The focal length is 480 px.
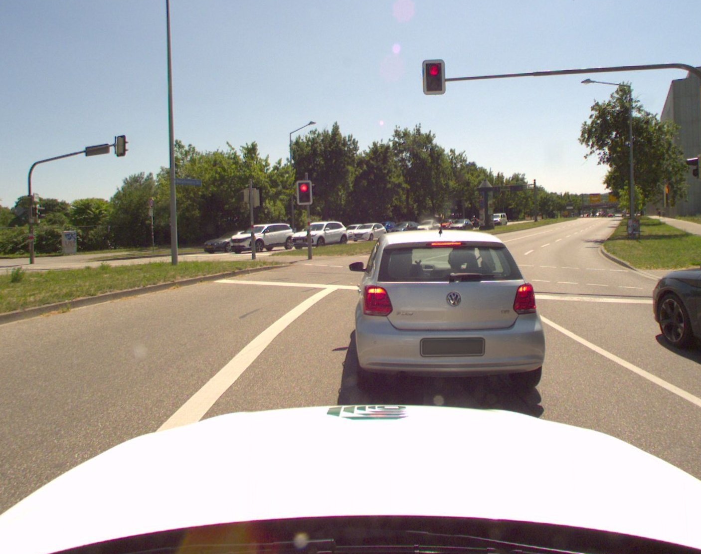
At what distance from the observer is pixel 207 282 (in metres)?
13.0

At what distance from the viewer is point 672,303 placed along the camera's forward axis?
19.0 ft

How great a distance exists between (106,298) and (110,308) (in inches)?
39.6

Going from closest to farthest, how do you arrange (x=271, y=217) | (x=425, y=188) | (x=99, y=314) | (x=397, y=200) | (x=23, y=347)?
(x=23, y=347)
(x=99, y=314)
(x=271, y=217)
(x=425, y=188)
(x=397, y=200)

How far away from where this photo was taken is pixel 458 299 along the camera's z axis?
13.2 ft

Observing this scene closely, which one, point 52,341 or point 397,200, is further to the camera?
point 397,200

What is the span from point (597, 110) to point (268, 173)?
24597 millimetres

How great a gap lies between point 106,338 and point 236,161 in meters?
32.2

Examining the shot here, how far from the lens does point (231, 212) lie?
1696 inches

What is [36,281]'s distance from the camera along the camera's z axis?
12.2 metres

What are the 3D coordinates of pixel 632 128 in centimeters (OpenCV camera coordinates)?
(1915, -994, 3157)

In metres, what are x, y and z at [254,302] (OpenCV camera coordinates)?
(-1.87, 0.47, 9.55)

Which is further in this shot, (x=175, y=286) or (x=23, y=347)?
(x=175, y=286)

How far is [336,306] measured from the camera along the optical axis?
903 cm

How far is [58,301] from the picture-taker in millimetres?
9266

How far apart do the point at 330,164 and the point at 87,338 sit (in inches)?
1525

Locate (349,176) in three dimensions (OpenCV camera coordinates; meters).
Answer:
(-0.15, -9.68, 46.18)

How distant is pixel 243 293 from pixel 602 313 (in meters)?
7.13

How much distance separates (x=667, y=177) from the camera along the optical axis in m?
30.1

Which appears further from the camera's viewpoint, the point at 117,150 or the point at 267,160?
the point at 267,160

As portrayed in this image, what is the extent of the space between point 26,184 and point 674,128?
3987 centimetres

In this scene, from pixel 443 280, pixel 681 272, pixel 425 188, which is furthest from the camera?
pixel 425 188

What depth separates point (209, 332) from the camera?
23.0 ft
